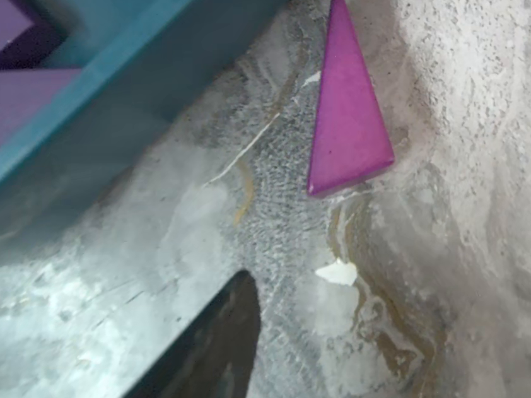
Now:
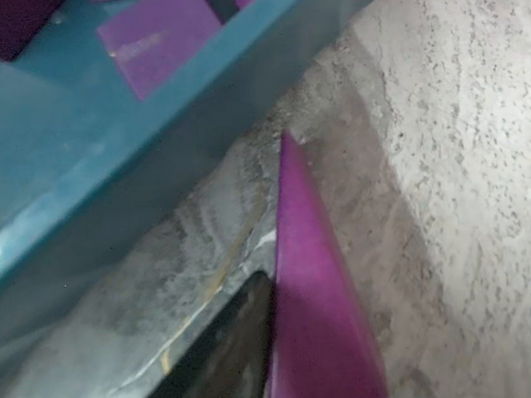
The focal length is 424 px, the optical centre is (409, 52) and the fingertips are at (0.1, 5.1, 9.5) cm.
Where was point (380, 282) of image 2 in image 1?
[399, 107]
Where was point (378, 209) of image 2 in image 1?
[394, 57]
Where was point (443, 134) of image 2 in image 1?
[441, 3]
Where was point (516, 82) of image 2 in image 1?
out of view
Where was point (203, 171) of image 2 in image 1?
[256, 31]
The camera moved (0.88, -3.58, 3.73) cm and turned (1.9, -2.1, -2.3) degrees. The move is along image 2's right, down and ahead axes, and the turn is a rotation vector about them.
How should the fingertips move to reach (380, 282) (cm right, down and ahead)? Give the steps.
In image 1: (399, 107)
Lens distortion: small
Without the rotation = (399, 107) rotated by (-1.9, 2.1, 2.3) degrees = (412, 121)
Parallax in y = 121 - 282 = -161 px
Pixels from centre = 121 - 52 = 69 px
Depth = (focal length × move down - pixels from centre × move ahead) / parallax = (424 × (-3.58) - 69 × 3.73) / (-161) = (-1517.92 - 257.37) / (-161) = -1775.29 / (-161) = 11.0 cm
Right of the camera ≈ -0.8 cm
Down from the camera ≈ 5.5 cm
Offset = (right, down, depth) - fingertips = (-0.8, 5.5, 11.0) - (0.1, 5.1, 9.5) = (-0.9, 0.4, 1.5) cm
Would closing now pinch that exact spot? maybe
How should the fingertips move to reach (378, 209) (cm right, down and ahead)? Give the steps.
In image 1: (394, 57)
Lens distortion: small
Without the rotation = (394, 57) rotated by (-1.9, 2.1, 2.3) degrees = (409, 71)
Parallax in y = 71 - 209 = -138 px
Pixels from centre = 71 - 52 = 19 px
Depth = (focal length × move down - pixels from centre × move ahead) / parallax = (424 × (-3.58) - 19 × 3.73) / (-138) = (-1517.92 - 70.87) / (-138) = -1588.79 / (-138) = 11.5 cm
Right of the camera ≈ -0.8 cm
Down from the camera ≈ 4.0 cm
Offset = (right, down, depth) - fingertips = (-0.8, 4.0, 11.5) - (0.1, 5.1, 9.5) = (-0.9, -1.1, 2.0) cm
Would closing now pinch that exact spot? no
